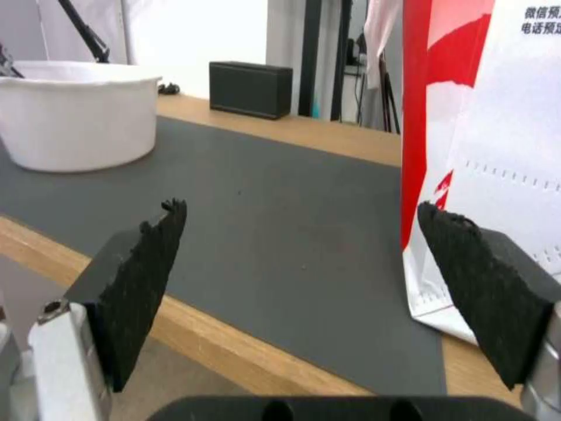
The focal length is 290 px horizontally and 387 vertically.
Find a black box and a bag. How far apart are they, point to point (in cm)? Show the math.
Black box: pixel (244, 88), depth: about 75.0 cm
Bag: pixel (482, 59), depth: about 18.2 cm
Gap in the image plane: about 28.3 cm
Depth gap = 75.0 - 18.2 = 56.8 cm
Distance = sqrt(gap in the image plane^2 + depth gap^2) = sqrt(28.3^2 + 56.8^2) = 63.5 cm
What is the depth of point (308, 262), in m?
0.298
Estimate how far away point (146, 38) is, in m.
0.977
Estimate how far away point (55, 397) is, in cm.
5.7
